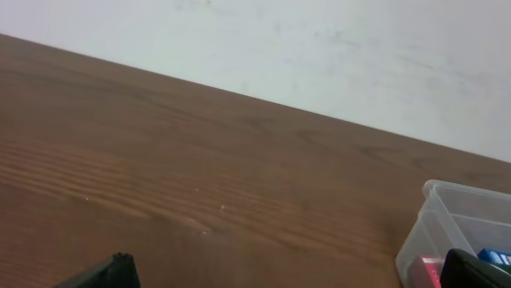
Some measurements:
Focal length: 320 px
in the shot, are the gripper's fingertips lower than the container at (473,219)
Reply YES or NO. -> YES.
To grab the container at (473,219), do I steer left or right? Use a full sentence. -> From the hand's current position, the container at (473,219) is to the right.
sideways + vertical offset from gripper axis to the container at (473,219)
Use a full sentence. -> The alignment correction needed for the container at (473,219) in the gripper frame is 19.6 cm right and 13.1 cm down.
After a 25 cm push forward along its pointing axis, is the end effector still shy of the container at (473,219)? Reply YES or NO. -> NO.
